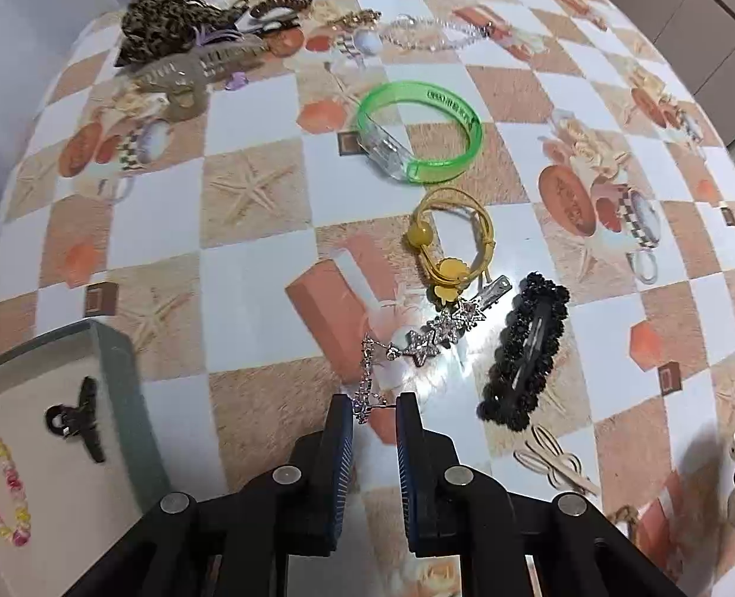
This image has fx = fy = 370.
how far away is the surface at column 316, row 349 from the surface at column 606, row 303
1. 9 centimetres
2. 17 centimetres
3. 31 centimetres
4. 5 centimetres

2. 17 centimetres

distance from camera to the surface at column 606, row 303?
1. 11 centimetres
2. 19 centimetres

2. 19 centimetres

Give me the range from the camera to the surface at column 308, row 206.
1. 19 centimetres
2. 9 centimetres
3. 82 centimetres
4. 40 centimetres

1. 19 centimetres

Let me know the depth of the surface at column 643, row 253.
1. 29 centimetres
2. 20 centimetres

2. 20 centimetres

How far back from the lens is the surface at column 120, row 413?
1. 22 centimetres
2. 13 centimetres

2. 13 centimetres

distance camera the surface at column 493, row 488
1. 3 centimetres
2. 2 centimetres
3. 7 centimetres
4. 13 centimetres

3. 7 centimetres

